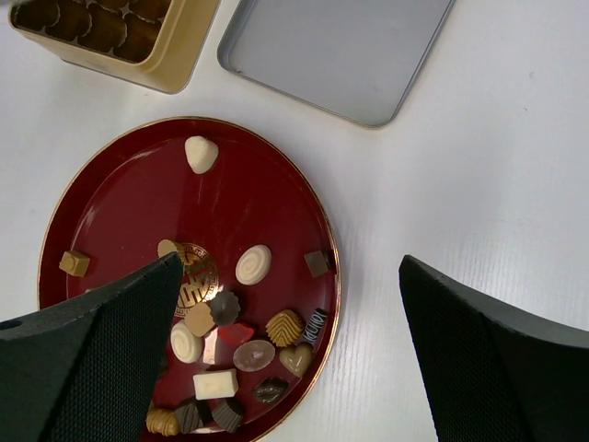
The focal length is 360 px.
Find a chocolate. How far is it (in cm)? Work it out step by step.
Location: (269, 391)
Edges: (259, 401), (281, 379)
Apparent size = √((281 - 259)² + (401 - 379)²) = 31 px
Real size ≈ 2.6 cm
Distance from the camera = focal length · real size / apparent size = 360 · 2.6 / 31 = 30.2 cm
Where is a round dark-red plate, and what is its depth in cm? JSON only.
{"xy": [135, 197], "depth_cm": 36.4}
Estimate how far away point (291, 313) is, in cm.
30.2
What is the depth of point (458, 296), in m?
0.10
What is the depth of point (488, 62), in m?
0.30
